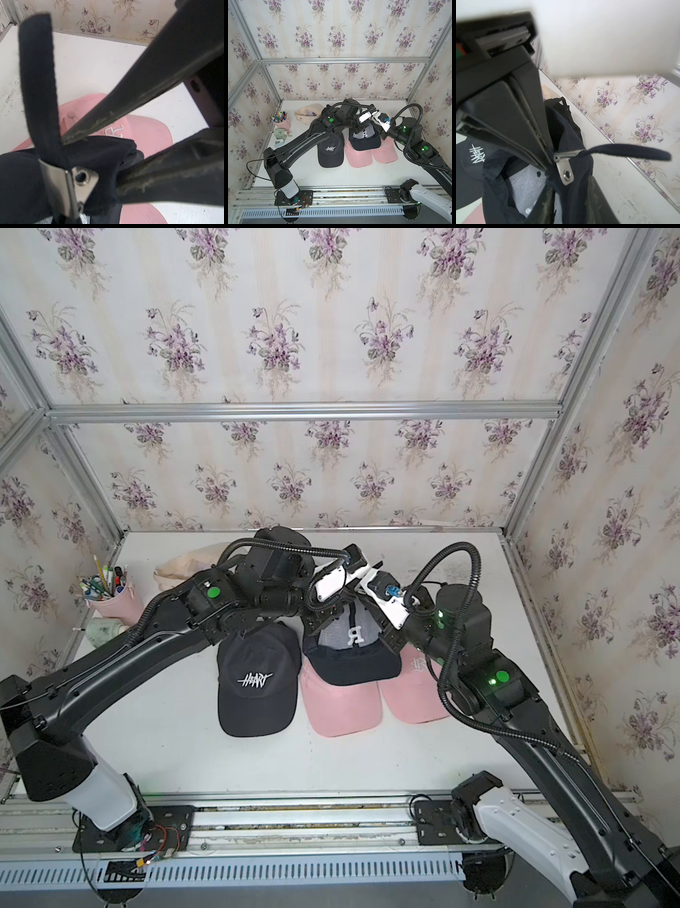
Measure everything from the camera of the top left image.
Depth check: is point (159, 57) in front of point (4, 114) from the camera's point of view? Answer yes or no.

yes

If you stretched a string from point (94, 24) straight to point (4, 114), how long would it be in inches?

16.6 in

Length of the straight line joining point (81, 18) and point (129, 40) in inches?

7.2 in

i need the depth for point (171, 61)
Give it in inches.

2.7 in

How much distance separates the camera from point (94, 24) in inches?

25.5 in

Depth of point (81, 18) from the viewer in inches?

25.1 in

